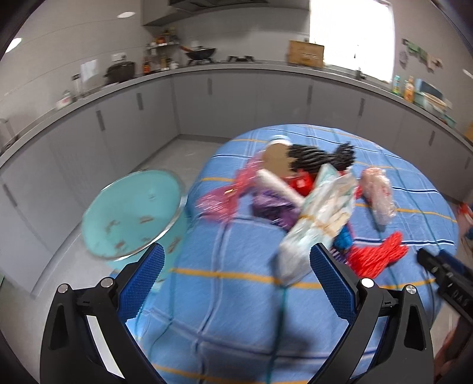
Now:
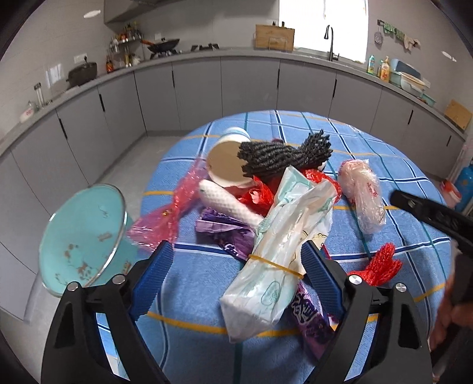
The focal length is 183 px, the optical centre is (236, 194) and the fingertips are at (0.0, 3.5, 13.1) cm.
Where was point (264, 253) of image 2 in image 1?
[311, 212]
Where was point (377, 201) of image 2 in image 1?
[389, 199]
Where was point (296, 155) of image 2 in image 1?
[330, 157]
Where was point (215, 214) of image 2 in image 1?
[269, 194]
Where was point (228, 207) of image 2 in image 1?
[281, 189]
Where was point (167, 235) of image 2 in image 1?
[228, 209]
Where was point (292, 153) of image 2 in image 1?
[327, 156]
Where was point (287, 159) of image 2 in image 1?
[323, 159]
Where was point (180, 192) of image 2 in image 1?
[242, 176]
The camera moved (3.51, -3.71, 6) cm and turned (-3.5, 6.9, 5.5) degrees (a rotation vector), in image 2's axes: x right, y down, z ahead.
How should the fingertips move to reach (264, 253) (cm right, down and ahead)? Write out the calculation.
Same point in image 1: (311, 212)
Lens distortion: small
Corrected for the turn = (311, 212) rotated by (3.5, -6.9, -5.5) degrees = (287, 194)
Shift in y = 194 - 253 = -59 px
Pixels from centre = 194 - 194 = 0 px
Depth = (focal length * move down - pixels from centre * move ahead) / shift = (183 * (-3.71) - 0 * 6) / (-59) = (-678.93 - 0) / (-59) = -678.93 / (-59) = 11.5 cm
Right of the camera = (x - centre x) * depth / focal length = (264 - 236) * 11.5 / 183 = 1.8 cm
Down from the camera = (y - centre y) * depth / focal length = (253 - 194) * 11.5 / 183 = 3.7 cm
From the fingertips = (right, down, depth) - fingertips = (1.8, 3.7, 11.5) - (0.0, 3.5, 13.1) = (1.8, 0.2, -1.6) cm
Would closing now pinch that exact spot? yes
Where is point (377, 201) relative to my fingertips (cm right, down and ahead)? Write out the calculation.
Same point in image 1: (389, 199)
Lens distortion: too large to triangulate
Estimated depth: about 16.9 cm
Right of the camera: about 16.6 cm
Down from the camera: about 0.8 cm
From the fingertips = (right, down, depth) - fingertips = (16.6, 0.8, 16.9) - (0.0, 3.5, 13.1) = (16.6, -2.7, 3.8) cm
Would closing now pinch that exact spot? no
